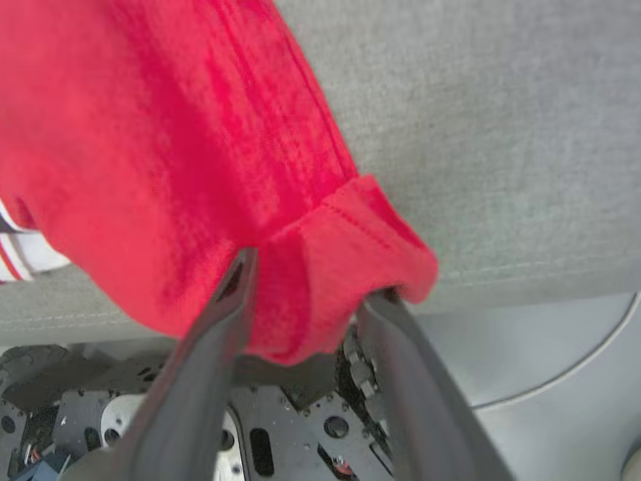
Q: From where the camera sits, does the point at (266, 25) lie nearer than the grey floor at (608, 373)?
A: yes
